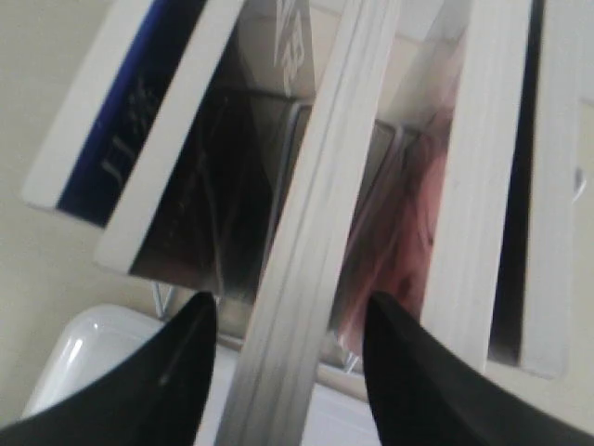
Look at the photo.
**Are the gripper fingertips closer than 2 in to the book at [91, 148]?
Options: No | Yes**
No

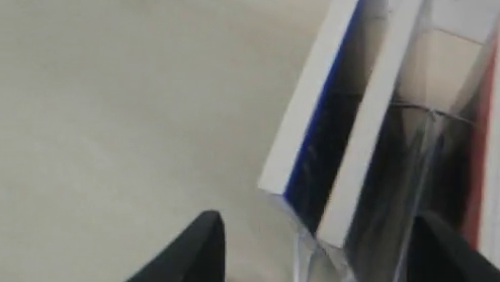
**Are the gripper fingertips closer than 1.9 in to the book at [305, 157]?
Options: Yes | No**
No

